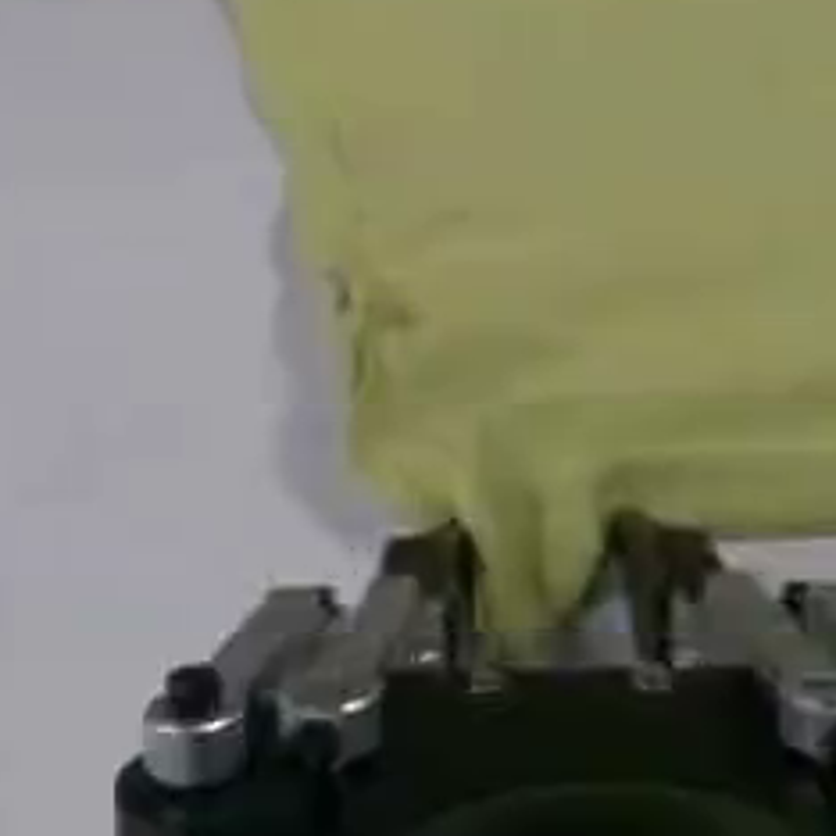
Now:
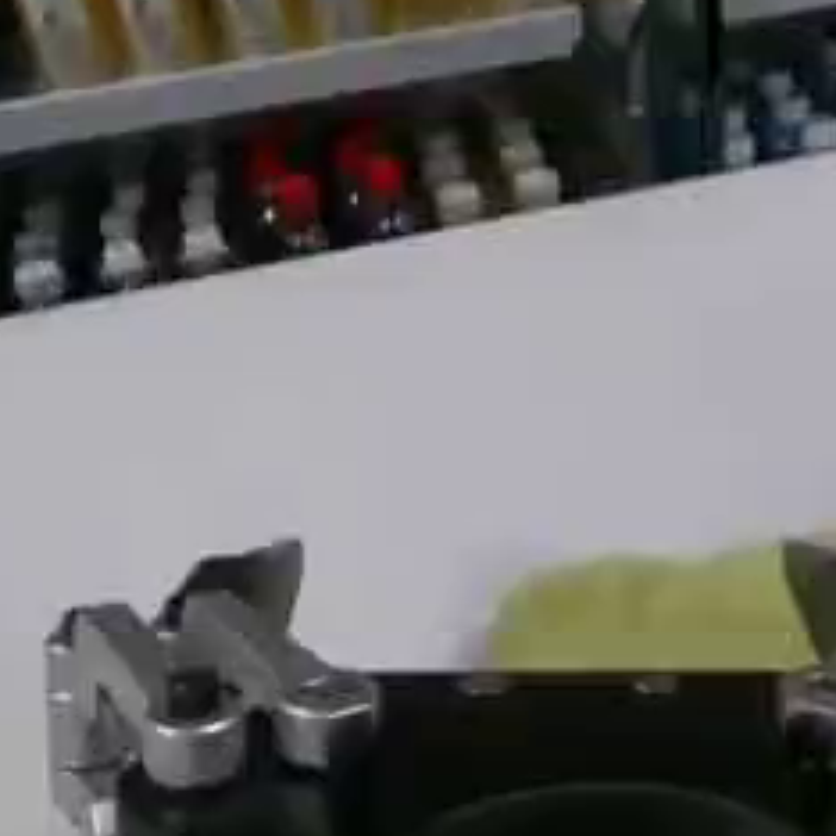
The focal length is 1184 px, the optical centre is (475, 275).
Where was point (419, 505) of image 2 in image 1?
[48, 95]
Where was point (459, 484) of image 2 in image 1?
[81, 84]
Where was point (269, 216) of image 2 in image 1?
hidden
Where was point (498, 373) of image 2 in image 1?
[138, 30]
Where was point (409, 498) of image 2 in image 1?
[41, 91]
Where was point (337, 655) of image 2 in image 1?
out of view
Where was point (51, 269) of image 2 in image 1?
out of view
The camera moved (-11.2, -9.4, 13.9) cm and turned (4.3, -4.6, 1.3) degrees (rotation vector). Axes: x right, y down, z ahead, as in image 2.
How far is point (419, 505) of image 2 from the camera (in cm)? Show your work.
Match in image 1: (48, 95)
Lens distortion: small
With the camera's turn undone = (48, 95) rotated by (-4.3, 4.6, -1.3) degrees = (153, 197)
Shift in y = 197 - 505 = -308 px
Pixels from centre = 197 - 275 = -78 px
Depth = (focal length · move down - pixels from centre · move ahead) / shift = (1184 · (-9.4) - (-78) · 13.9) / (-308) = (-11129.6 - (-1084.2)) / (-308) = -10045.4 / (-308) = 32.6 cm
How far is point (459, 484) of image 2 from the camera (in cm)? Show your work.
Match in image 1: (81, 84)
Lens distortion: small
With the camera's turn undone = (81, 84) rotated by (-4.3, 4.6, -1.3) degrees = (184, 185)
Shift in y = 185 - 484 = -299 px
Pixels from centre = 185 - 275 = -90 px
Depth = (focal length · move down - pixels from centre · move ahead) / shift = (1184 · (-9.4) - (-90) · 13.9) / (-299) = (-11129.6 - (-1251)) / (-299) = -9878.6 / (-299) = 33.0 cm
